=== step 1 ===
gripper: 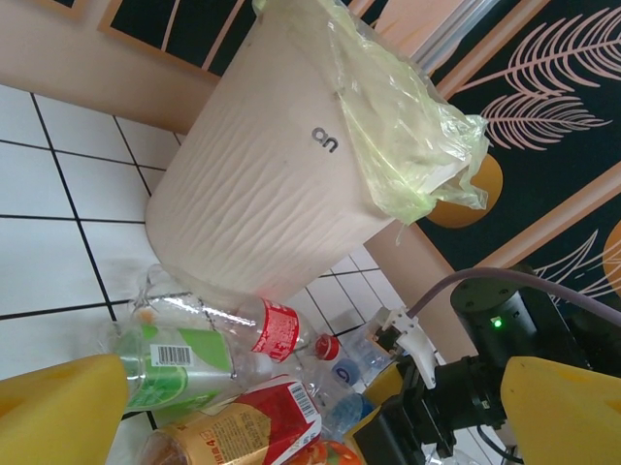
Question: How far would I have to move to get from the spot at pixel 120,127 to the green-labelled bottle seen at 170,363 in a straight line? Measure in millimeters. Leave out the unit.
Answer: 385

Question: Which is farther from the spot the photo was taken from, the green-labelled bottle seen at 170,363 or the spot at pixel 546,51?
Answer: spot at pixel 546,51

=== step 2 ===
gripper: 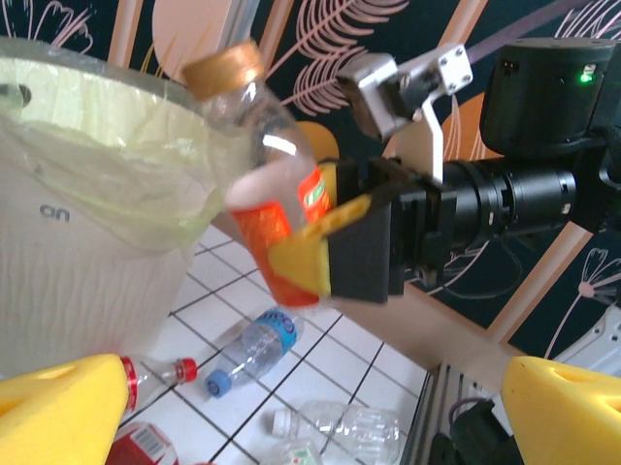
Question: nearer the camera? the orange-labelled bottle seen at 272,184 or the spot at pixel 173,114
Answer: orange-labelled bottle seen at 272,184

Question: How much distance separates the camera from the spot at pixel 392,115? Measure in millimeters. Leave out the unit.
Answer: 208

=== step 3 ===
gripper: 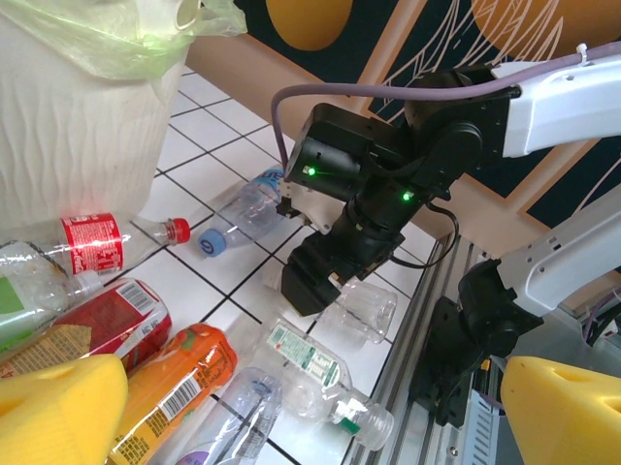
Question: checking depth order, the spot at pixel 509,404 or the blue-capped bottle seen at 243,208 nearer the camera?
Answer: spot at pixel 509,404

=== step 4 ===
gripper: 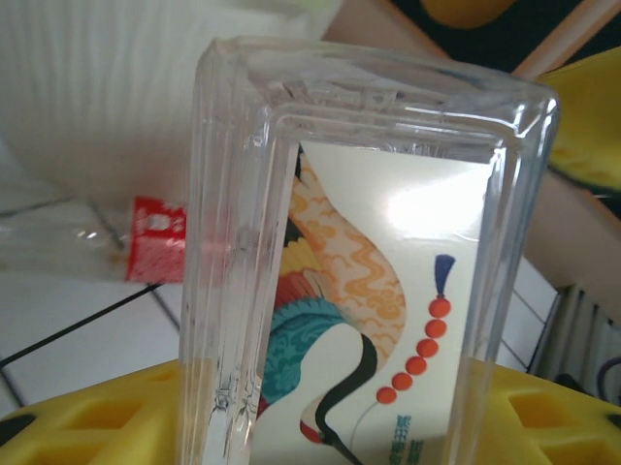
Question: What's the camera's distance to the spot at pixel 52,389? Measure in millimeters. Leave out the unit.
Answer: 230

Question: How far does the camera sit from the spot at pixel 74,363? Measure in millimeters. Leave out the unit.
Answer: 242

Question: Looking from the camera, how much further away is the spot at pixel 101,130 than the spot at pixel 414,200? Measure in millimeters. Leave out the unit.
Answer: 195

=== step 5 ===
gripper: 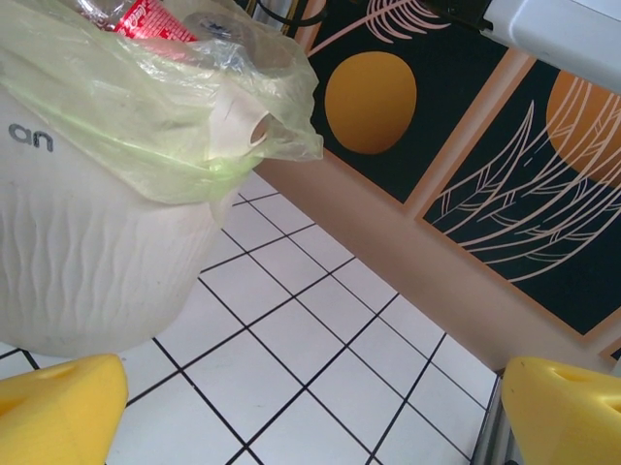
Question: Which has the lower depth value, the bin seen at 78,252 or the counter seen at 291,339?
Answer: bin

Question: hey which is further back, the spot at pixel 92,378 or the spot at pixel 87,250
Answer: spot at pixel 87,250

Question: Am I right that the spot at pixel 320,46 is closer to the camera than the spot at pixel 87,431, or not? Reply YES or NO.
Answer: NO.

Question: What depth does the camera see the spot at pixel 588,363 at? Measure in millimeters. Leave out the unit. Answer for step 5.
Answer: 600

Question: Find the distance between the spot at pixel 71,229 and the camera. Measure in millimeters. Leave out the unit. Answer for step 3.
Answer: 359

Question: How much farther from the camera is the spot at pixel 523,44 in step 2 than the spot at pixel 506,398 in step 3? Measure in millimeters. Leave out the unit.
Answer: 128

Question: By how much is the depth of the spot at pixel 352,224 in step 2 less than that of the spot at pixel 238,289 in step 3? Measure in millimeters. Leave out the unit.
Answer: 275

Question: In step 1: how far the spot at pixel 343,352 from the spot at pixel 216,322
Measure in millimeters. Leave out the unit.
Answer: 198

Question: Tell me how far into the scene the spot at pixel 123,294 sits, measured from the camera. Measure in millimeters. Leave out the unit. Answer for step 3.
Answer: 330

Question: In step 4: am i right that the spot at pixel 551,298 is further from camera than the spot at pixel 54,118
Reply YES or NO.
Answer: YES.

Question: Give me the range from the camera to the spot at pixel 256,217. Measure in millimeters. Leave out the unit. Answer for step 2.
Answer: 207

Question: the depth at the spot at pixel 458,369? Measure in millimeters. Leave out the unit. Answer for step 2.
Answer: 800

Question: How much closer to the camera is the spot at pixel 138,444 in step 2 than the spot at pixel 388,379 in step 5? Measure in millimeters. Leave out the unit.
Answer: 156

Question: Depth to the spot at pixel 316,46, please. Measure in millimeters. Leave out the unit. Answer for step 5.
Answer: 712

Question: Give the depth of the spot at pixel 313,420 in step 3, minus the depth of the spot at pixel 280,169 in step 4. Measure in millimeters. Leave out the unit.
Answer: 335

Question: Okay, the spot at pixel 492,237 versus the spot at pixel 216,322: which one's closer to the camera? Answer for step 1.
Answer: spot at pixel 216,322

